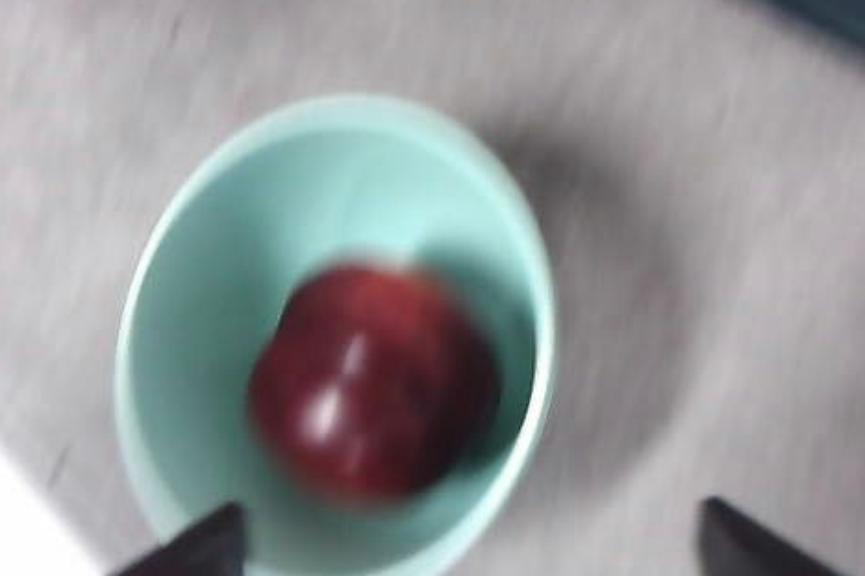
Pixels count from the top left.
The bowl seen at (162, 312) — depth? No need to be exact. About 22 cm
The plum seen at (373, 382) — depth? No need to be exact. About 20 cm
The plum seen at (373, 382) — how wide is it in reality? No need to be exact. About 6 cm
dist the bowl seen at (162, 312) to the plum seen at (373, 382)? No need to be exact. About 7 cm
